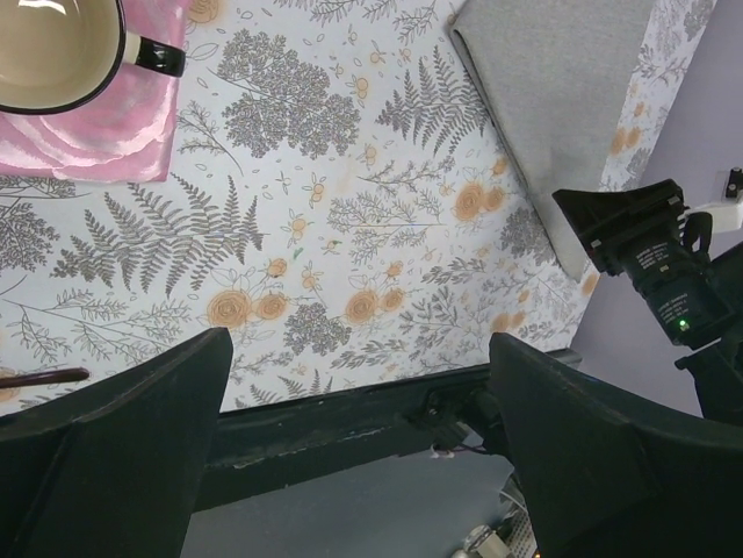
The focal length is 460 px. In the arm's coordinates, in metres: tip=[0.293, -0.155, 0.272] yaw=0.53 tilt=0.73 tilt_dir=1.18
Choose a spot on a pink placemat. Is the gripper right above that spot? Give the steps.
Pink placemat: at (114, 138)
Going straight down, the gripper lands at: (165, 182)
Error right in the image ≈ -0.029 m
Error up in the image ≈ 0.036 m
Image right, in the arm's axes = (cos(yaw), sin(yaw)) = (cos(0.53), sin(0.53)) = (0.863, 0.506)
Image up, in the arm's axes = (-sin(yaw), cos(yaw)) = (-0.506, 0.863)
Move = error right × image right + error up × image up = -0.029 × (0.863, 0.506) + 0.036 × (-0.506, 0.863) = (-0.043, 0.016) m
New position = tip + move = (0.293, -0.155) + (-0.043, 0.016) = (0.250, -0.139) m
Length of the move = √((-0.043)² + 0.016²) = 0.046 m
Lined up (within 0.02 m)? 0.046 ≥ 0.02, so no
